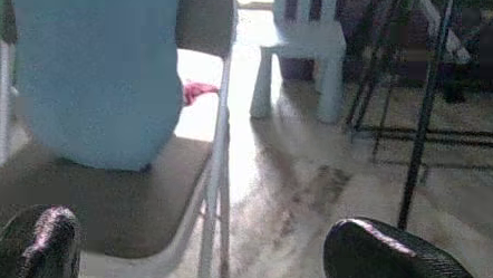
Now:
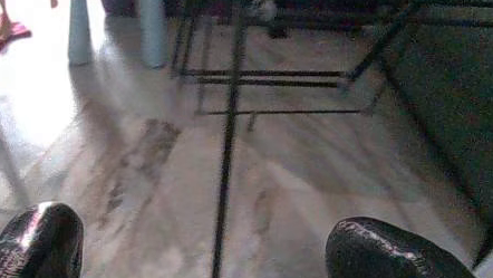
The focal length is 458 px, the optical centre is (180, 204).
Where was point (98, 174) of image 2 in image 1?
[273, 206]
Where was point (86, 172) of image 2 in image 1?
[263, 203]
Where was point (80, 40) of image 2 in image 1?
[263, 97]
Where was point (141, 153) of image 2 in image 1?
[312, 193]
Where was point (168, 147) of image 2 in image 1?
[339, 190]
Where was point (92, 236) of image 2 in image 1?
[266, 254]
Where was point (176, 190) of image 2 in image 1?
hidden
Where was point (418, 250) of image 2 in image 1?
on the gripper
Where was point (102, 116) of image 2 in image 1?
[278, 159]
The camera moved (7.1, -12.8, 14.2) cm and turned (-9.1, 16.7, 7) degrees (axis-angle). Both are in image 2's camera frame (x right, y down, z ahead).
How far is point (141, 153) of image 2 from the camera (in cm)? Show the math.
In image 1: (312, 193)
Lens distortion: small
Corrected for the turn = (312, 193) rotated by (9.1, -16.7, -7) degrees = (170, 113)
Disparity in y = 113 - 153 = -40 px
Pixels from centre = 113 - 204 = -91 px
Depth = (focal length * move down - pixels from centre * move ahead) / disparity = (458 * (-12.8) - (-91) * 14.2) / (-40) = (-5862.4 - (-1292.2)) / (-40) = -4570.2 / (-40) = 114.3 cm
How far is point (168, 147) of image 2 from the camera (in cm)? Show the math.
In image 1: (339, 190)
Lens distortion: small
Corrected for the turn = (339, 190) rotated by (9.1, -16.7, -7) degrees = (194, 108)
Disparity in y = 108 - 147 = -39 px
Pixels from centre = 108 - 204 = -96 px
Depth = (focal length * move down - pixels from centre * move ahead) / disparity = (458 * (-12.8) - (-96) * 14.2) / (-39) = (-5862.4 - (-1363.2)) / (-39) = -4499.2 / (-39) = 115.4 cm
